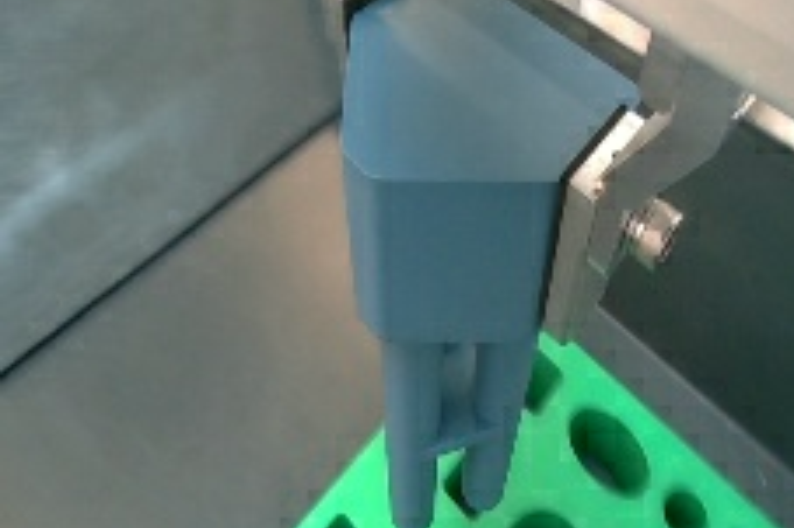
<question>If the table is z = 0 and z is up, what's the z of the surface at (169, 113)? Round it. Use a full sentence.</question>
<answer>The surface at (169, 113) is 5 cm above the table.</answer>
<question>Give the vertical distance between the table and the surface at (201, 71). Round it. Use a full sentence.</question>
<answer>Relative to the table, the height of the surface at (201, 71) is 6 cm.</answer>
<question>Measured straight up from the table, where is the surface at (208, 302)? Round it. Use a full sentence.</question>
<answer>Relative to the table, the height of the surface at (208, 302) is 0 cm.</answer>
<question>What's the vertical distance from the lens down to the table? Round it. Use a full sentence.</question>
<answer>The lens's height over the table is 37 cm.</answer>
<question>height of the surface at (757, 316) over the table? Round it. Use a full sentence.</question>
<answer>Relative to the table, the height of the surface at (757, 316) is 7 cm.</answer>
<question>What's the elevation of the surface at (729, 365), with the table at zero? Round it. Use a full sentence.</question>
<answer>Relative to the table, the height of the surface at (729, 365) is 3 cm.</answer>
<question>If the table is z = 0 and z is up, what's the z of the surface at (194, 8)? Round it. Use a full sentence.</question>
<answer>Relative to the table, the height of the surface at (194, 8) is 10 cm.</answer>
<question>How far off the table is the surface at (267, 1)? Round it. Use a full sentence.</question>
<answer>Measured up from the table, the surface at (267, 1) is at 7 cm.</answer>
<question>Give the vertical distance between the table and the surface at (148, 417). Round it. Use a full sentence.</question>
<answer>Relative to the table, the height of the surface at (148, 417) is 0 cm.</answer>
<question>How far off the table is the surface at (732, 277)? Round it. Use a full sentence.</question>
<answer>Measured up from the table, the surface at (732, 277) is at 8 cm.</answer>
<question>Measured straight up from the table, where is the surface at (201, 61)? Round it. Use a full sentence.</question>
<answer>The surface at (201, 61) is 7 cm above the table.</answer>
